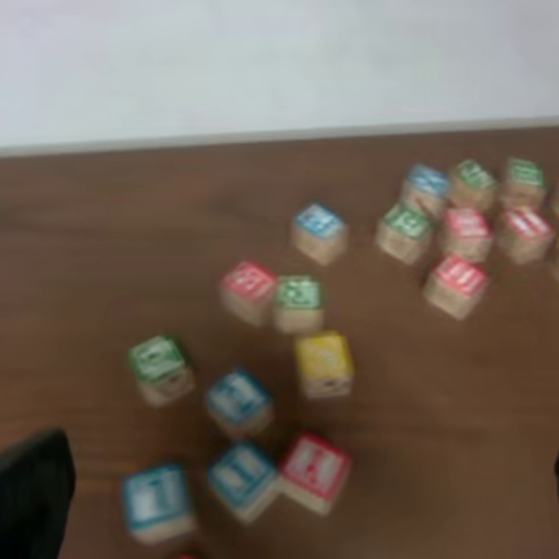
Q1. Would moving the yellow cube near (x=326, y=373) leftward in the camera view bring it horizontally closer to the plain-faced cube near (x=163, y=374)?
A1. Yes

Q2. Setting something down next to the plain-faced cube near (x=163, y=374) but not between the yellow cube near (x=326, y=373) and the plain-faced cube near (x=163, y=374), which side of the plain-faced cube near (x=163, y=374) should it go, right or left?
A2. Left

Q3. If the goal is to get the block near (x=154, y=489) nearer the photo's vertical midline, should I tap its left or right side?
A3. Left

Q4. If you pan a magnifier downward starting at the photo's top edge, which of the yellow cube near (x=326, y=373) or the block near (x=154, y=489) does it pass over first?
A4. The yellow cube

